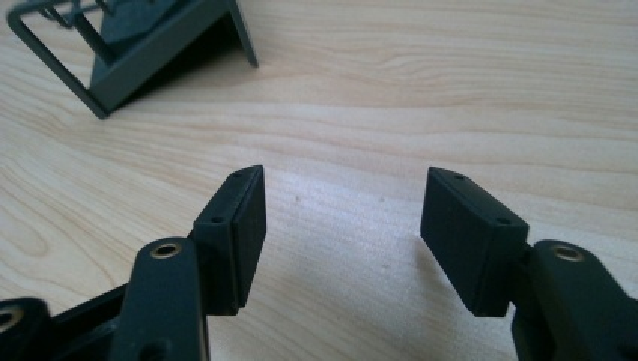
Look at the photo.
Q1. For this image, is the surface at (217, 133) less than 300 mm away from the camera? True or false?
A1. True

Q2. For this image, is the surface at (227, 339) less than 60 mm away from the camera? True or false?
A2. False

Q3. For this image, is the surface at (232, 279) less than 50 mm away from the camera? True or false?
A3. False

